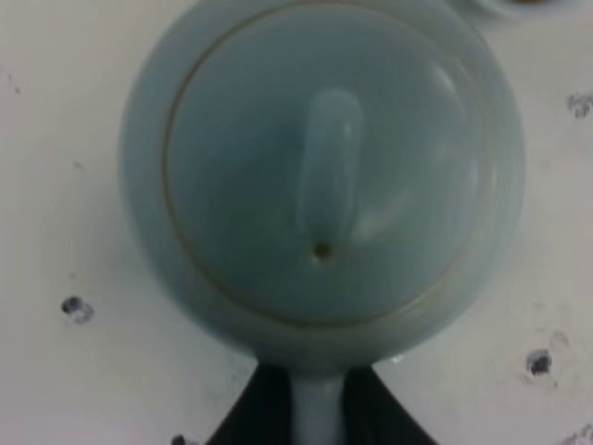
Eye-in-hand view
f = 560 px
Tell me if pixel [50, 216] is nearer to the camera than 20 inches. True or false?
True
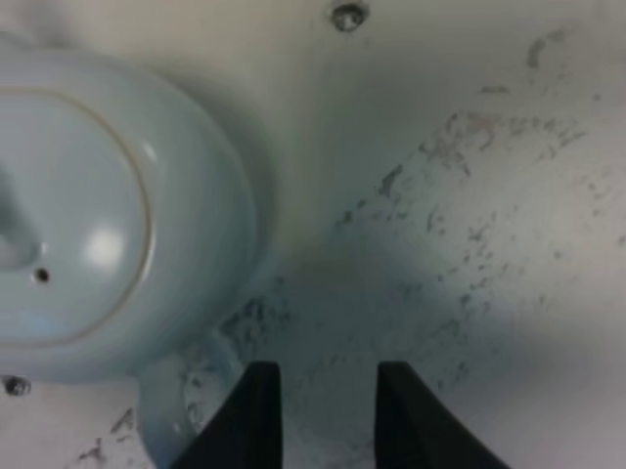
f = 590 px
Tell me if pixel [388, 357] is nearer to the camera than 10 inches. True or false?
True
